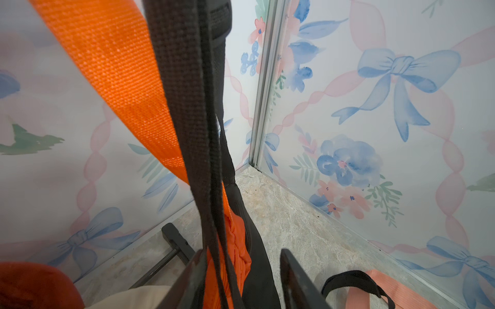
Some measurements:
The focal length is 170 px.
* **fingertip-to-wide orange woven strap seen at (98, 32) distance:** 5 in.
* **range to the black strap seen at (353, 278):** 14 in.
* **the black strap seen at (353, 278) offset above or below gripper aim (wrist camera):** Down: 11 in.
